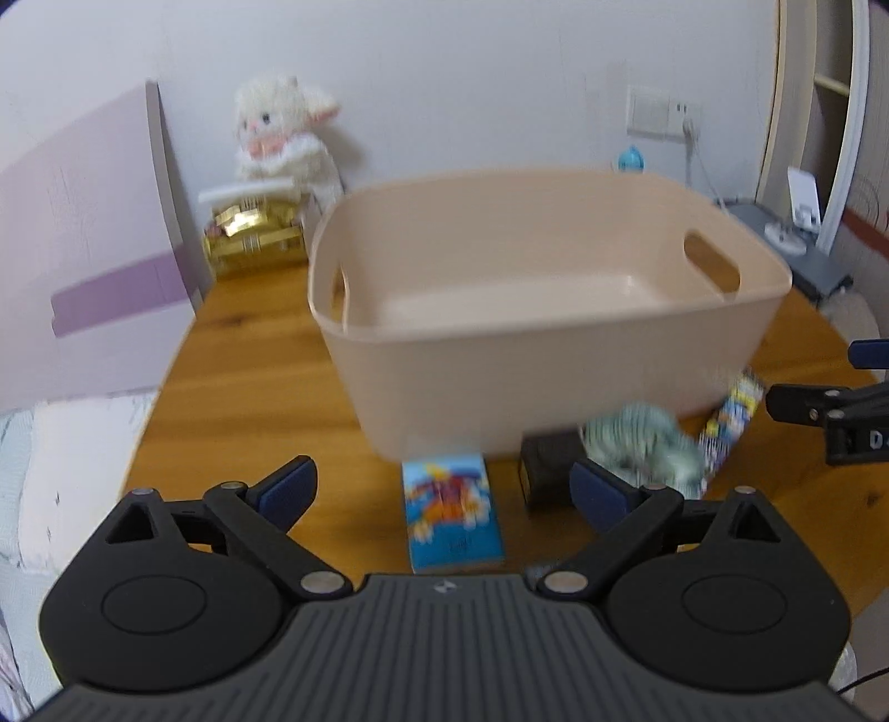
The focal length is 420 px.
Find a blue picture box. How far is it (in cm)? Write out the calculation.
Pixel: (452, 514)
Edges: (405, 519), (494, 508)
Size in pixels = sqrt((494 - 405)^2 + (519 - 508)^2) = 90 px
Actual size: about 4.6 cm
Depth = focal length * actual size / size in pixels = 420 * 4.6 / 90 = 21.5 cm
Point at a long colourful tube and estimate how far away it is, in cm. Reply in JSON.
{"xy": [731, 422], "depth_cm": 23.1}
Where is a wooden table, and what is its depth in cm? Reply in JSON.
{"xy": [239, 389], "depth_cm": 31.4}
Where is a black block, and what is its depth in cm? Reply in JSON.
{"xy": [548, 467], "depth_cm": 20.4}
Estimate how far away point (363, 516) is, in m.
0.231
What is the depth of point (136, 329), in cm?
59.3
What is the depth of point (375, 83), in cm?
51.8
